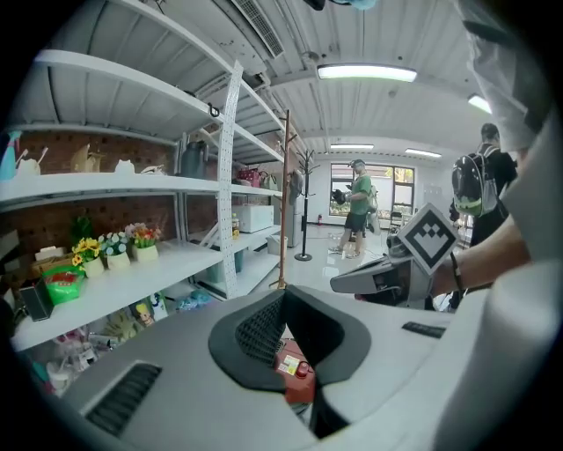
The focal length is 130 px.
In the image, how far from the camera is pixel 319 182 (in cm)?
497.5

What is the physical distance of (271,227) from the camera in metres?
1.54

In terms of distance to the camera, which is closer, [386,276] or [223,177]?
[386,276]

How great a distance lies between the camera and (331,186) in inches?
197.83

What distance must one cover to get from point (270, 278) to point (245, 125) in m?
1.90

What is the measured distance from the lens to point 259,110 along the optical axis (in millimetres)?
1065

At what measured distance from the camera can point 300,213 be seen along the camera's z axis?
2756 mm

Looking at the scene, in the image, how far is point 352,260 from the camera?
2.08m

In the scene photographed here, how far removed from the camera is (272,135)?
2.50 meters

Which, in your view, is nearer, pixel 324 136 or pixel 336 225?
pixel 324 136

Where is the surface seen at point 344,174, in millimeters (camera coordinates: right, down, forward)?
(2415, -2040, 4899)

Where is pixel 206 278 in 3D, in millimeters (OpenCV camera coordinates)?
(-759, 519, 1128)

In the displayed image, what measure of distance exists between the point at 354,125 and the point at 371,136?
540 millimetres

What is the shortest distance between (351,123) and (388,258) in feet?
12.19

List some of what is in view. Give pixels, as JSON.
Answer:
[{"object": "yellow label", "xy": [292, 370]}]

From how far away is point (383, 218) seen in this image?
4.71m

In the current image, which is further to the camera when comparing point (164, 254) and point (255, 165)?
point (255, 165)

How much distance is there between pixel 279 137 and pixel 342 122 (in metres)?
1.58
